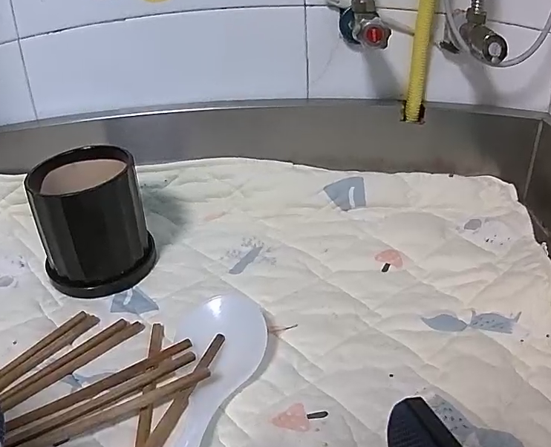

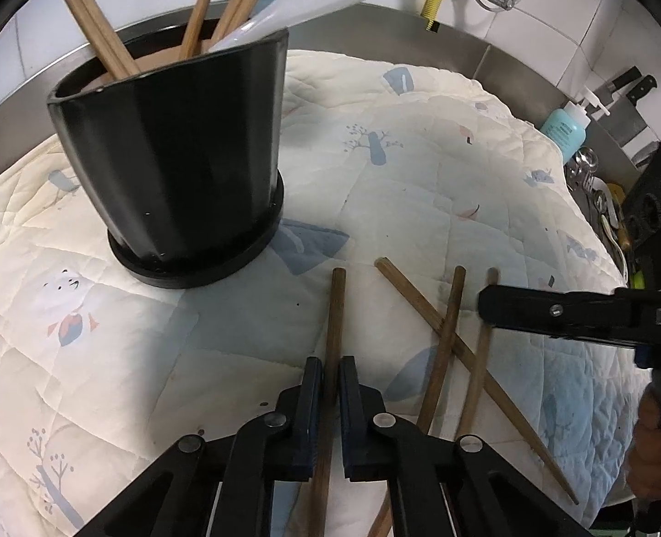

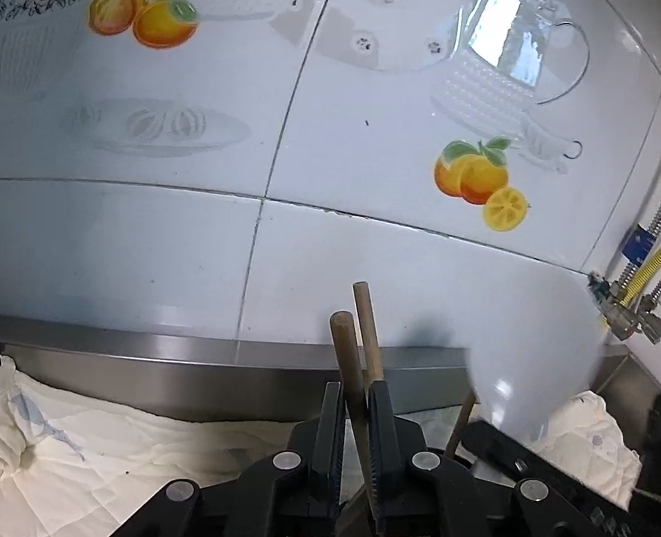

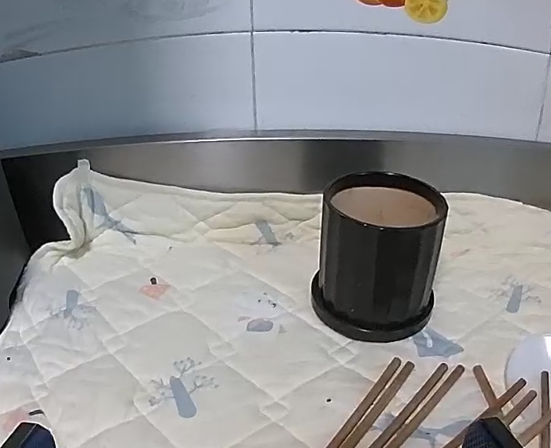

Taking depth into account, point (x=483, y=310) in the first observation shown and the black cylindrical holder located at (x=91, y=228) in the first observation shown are 35 cm apart.
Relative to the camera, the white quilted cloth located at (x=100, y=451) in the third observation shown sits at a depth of 22 cm.
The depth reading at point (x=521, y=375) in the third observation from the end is 14 cm.
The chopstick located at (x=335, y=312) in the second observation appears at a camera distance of 14 cm.
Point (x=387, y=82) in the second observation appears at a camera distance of 27 cm.
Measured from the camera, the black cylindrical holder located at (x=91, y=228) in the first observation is 36 cm away.
